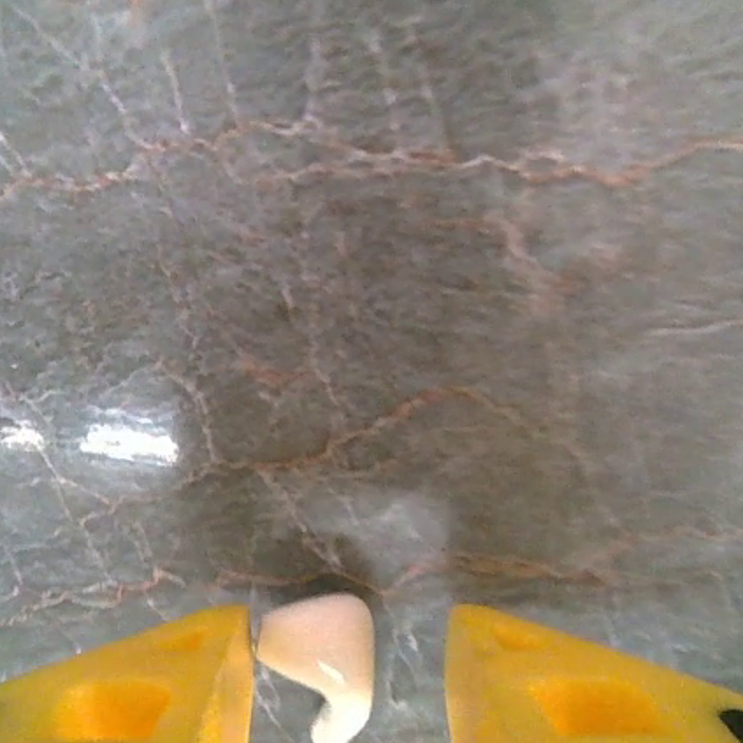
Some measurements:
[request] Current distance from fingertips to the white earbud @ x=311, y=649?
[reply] The white earbud @ x=311, y=649 sits 0.6 cm from the gripper's fingertips.
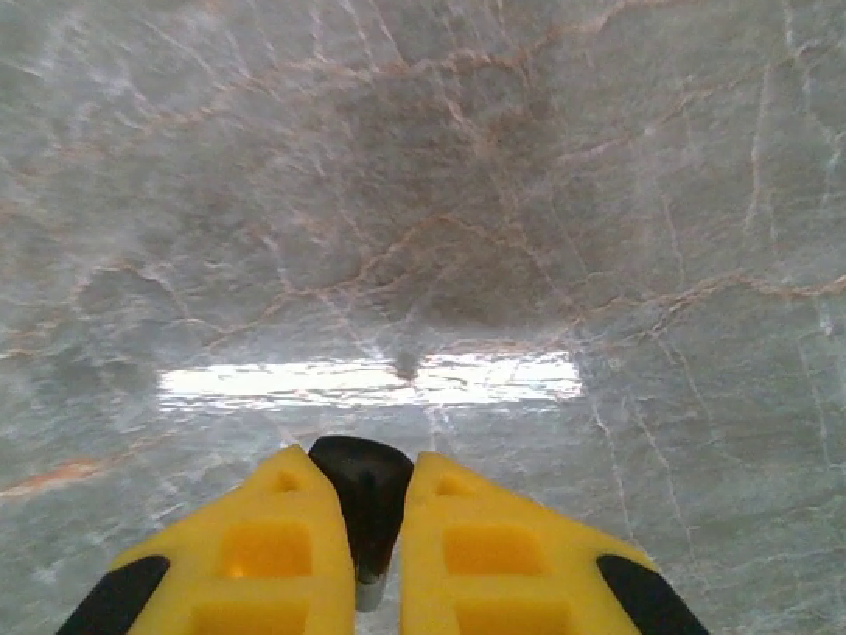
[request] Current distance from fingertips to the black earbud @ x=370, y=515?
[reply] The black earbud @ x=370, y=515 sits 0.7 cm from the gripper's fingertips.
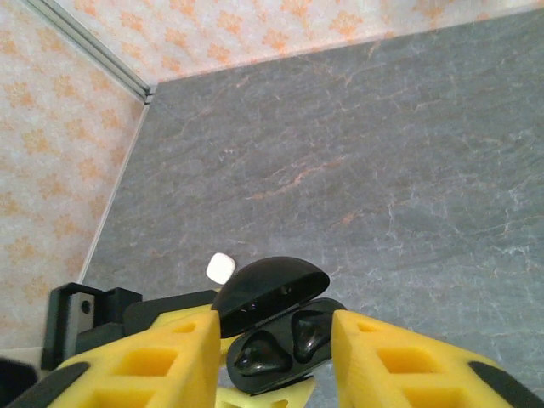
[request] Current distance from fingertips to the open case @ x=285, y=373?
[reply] The open case @ x=285, y=373 sits 3.3 cm from the gripper's fingertips.
